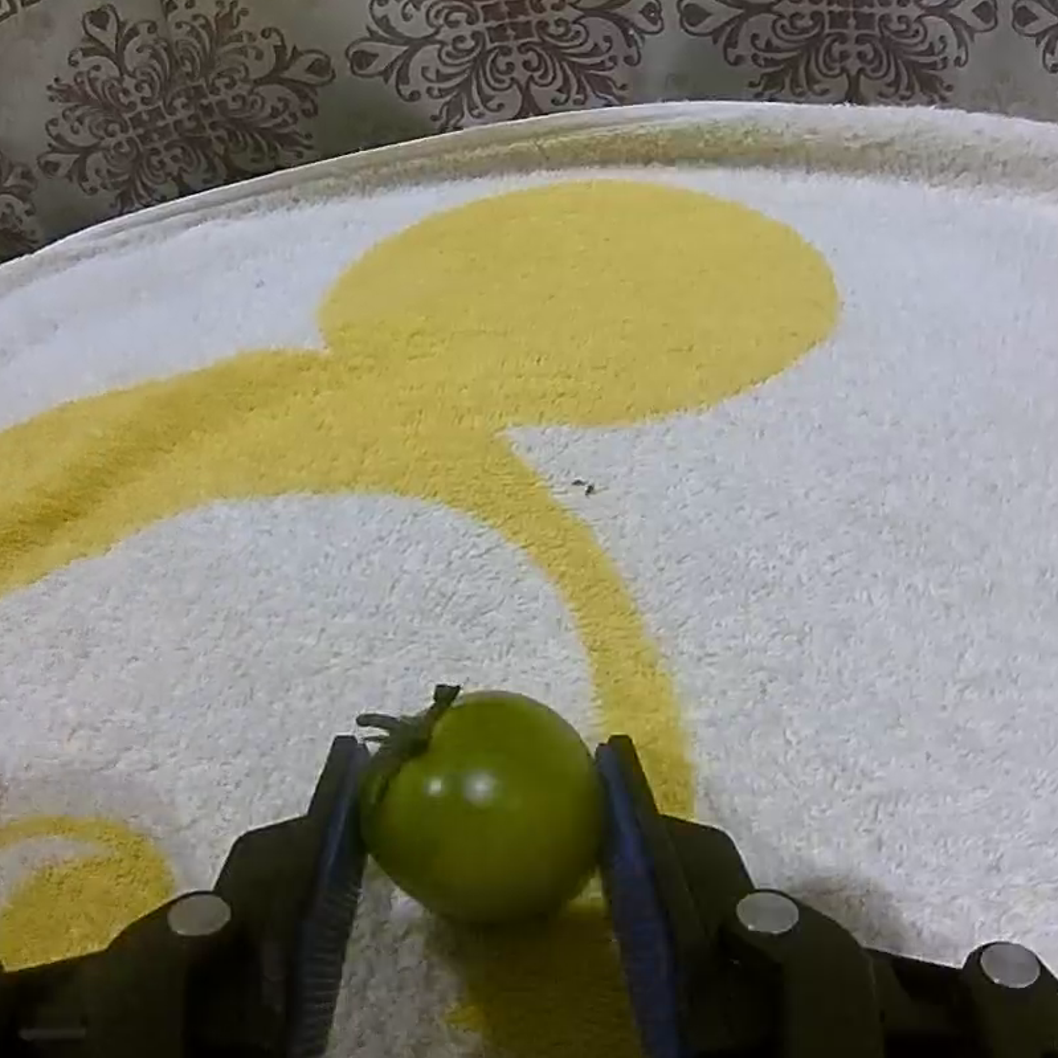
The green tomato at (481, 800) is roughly 3cm across.
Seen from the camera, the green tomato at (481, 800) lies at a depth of 10cm.
